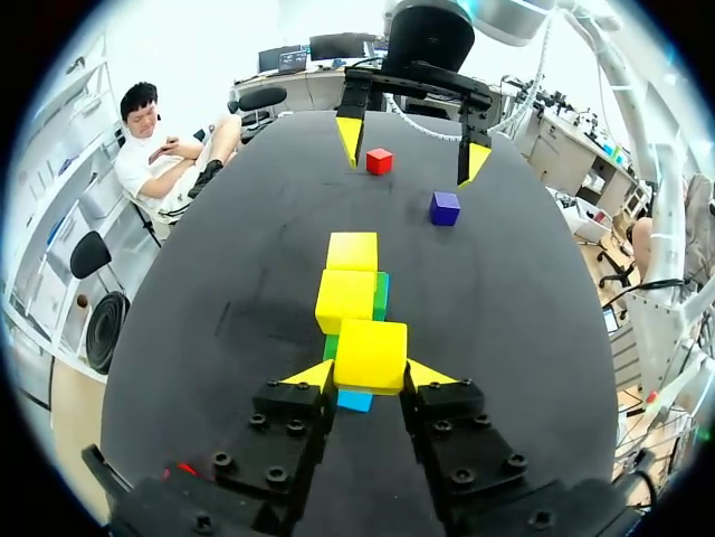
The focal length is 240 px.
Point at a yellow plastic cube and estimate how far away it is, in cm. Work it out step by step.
Pixel: (351, 251)
Edges: (329, 251), (377, 251)
Apparent size = 377 - 329 = 48 px
Physical size ≈ 3.0 cm
Depth = focal length · physical size / apparent size = 240 · 3.0 / 48 = 15.0 cm
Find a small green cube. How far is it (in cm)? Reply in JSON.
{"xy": [383, 279], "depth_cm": 17.1}
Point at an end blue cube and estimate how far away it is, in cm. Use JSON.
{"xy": [445, 207], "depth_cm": 26.5}
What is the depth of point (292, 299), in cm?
22.5
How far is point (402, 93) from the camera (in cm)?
17.5
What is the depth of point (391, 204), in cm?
30.9
